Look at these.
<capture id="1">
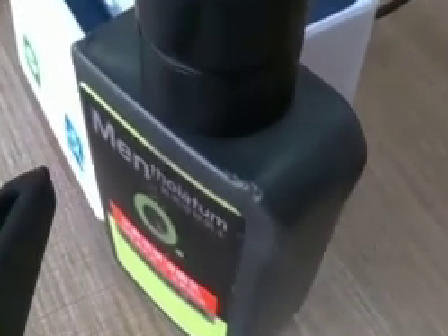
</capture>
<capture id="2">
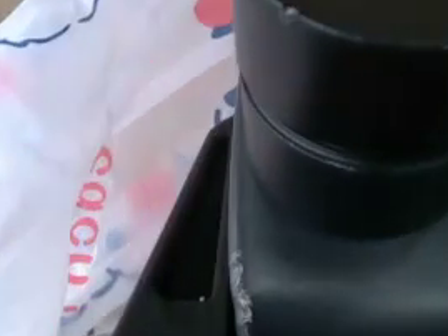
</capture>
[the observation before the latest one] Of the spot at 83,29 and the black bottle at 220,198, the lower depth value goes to the black bottle at 220,198.
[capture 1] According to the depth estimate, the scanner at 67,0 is 20 cm from the camera.
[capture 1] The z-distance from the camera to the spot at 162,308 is 19 cm.
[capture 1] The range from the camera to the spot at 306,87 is 13 cm.
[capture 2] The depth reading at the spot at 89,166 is 18 cm.
